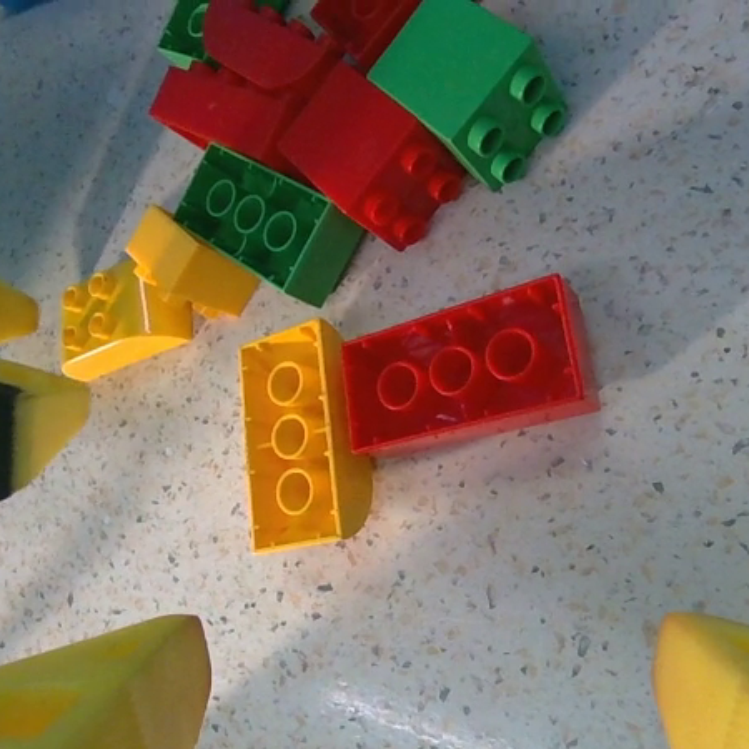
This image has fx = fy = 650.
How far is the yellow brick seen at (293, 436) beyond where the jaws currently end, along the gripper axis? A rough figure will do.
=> roughly 10cm
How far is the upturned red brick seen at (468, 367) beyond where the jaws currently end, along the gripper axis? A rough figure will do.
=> roughly 9cm
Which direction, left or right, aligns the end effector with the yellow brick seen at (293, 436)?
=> left
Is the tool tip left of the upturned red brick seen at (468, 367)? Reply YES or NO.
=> YES
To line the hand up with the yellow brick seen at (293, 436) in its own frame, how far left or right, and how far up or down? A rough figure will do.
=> left by 4cm and down by 2cm
